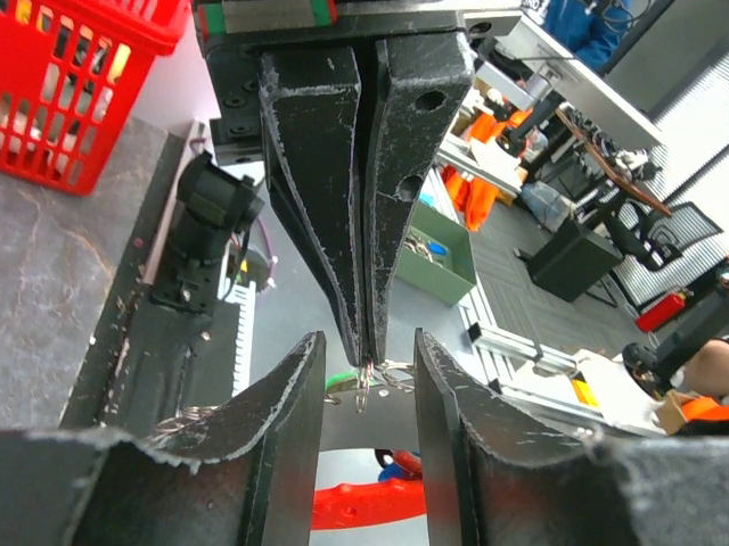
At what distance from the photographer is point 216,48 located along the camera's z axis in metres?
0.104

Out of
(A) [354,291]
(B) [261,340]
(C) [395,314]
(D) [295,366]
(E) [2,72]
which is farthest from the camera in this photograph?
(C) [395,314]

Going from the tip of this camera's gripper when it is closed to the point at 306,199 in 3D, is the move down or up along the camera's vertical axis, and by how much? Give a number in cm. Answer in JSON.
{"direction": "up", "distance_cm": 4.0}

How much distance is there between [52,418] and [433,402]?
424 millimetres

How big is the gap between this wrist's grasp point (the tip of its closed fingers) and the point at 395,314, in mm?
609

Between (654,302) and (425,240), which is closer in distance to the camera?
(425,240)

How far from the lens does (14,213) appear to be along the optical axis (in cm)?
51.2

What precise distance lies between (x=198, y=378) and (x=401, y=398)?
1.180ft

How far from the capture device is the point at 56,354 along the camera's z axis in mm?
440

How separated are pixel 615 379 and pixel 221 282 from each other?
68.6 cm

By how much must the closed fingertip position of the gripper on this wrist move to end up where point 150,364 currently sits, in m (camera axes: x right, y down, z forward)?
(-0.209, 0.070, 0.331)

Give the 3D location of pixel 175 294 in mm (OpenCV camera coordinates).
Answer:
(-207, 23, 545)

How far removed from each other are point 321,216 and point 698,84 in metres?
5.265

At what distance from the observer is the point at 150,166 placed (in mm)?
681

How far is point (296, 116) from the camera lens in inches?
4.44

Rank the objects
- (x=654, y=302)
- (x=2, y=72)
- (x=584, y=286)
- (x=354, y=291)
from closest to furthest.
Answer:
(x=354, y=291)
(x=2, y=72)
(x=584, y=286)
(x=654, y=302)

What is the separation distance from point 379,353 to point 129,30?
401 mm

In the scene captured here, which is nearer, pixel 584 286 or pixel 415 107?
pixel 415 107

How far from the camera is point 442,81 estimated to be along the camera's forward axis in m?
0.112

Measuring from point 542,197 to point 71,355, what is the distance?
404.9cm

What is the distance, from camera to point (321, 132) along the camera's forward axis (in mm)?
119

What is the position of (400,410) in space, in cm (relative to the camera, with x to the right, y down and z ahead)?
(1.4, 5.4, 19.4)

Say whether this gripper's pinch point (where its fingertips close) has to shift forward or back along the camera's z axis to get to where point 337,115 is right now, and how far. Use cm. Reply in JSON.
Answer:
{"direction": "back", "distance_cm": 3.5}

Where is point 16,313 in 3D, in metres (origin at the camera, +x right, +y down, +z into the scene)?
(-0.313, 0.036, 0.445)

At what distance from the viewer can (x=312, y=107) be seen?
111 millimetres

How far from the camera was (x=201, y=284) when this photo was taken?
572 millimetres
